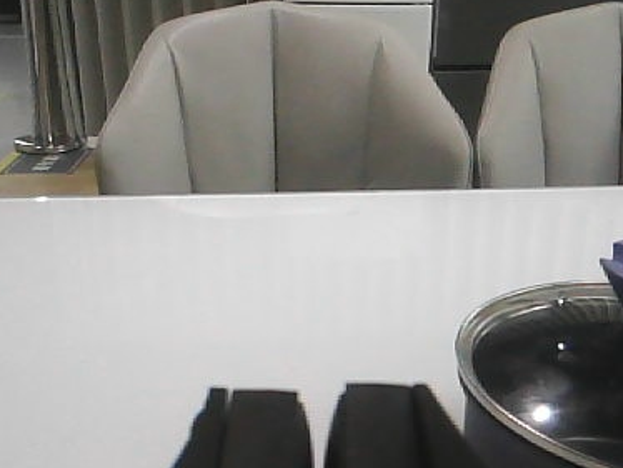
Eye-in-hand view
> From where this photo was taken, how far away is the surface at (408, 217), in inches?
Estimated at 31.6 inches.
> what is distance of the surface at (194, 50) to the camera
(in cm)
106.8 centimetres or so.
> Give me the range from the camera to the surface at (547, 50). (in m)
Somewhere near 1.128 metres.
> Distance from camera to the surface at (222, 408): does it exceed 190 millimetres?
no
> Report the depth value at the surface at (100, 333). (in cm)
Depth: 56.9 centimetres.
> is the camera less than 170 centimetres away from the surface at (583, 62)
yes
